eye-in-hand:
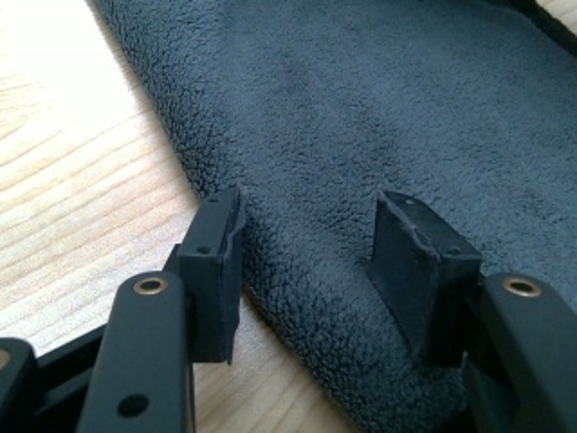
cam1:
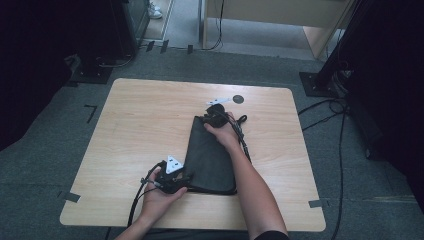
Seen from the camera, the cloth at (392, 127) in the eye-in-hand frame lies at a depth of 14.1 cm.
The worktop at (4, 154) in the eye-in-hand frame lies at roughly 11.9 cm from the camera.
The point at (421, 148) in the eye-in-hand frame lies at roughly 13.7 cm from the camera.
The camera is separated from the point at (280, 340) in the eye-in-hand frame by 9.5 cm.
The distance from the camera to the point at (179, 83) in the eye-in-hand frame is 12.7 cm.
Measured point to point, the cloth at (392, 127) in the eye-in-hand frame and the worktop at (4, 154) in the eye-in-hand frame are 12.9 cm apart.
